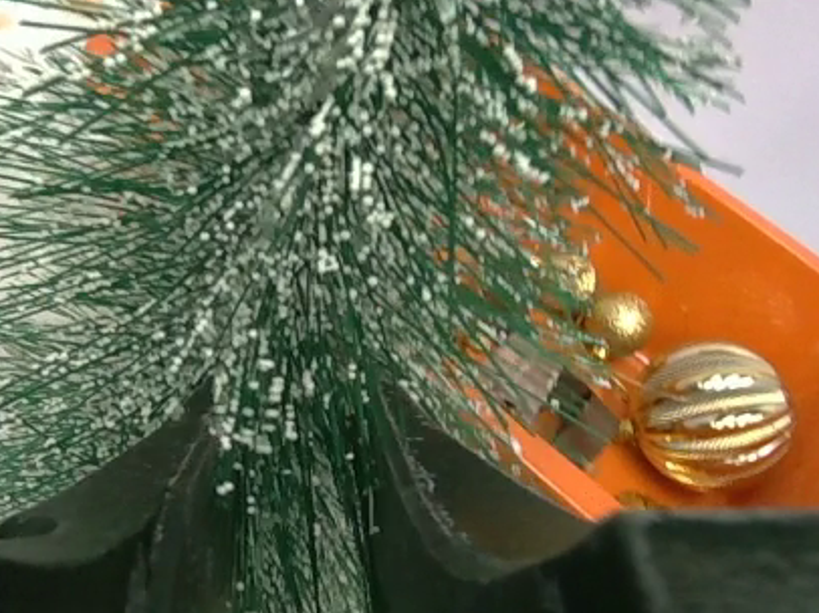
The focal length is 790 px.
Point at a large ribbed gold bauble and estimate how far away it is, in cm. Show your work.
Pixel: (711, 416)
Opposite edges: (701, 346), (724, 487)
Size in pixels = √((724 − 701)² + (487 − 346)²) = 143 px
Real size ≈ 6.9 cm
Distance = focal length × real size ÷ size in pixels = 790 × 6.9 ÷ 143 = 38.1 cm
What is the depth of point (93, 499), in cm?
8.4
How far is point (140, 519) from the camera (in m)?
0.077
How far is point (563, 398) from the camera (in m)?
0.399
